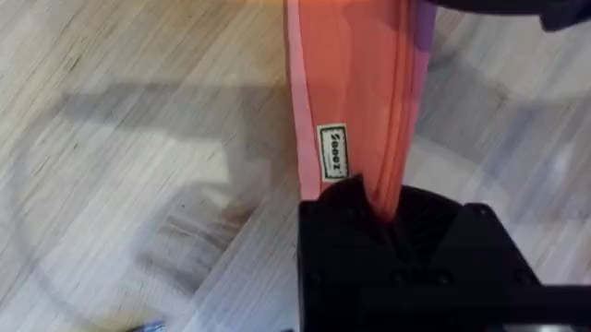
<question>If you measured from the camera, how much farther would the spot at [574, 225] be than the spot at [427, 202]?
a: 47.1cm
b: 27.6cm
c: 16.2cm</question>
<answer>c</answer>
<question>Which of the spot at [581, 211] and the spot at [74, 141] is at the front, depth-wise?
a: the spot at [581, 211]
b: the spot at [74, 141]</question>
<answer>b</answer>
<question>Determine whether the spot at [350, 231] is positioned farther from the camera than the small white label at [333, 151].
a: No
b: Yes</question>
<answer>a</answer>
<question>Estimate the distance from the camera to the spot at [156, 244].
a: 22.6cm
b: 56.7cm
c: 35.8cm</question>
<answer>a</answer>
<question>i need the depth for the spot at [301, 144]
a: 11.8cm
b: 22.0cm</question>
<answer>b</answer>
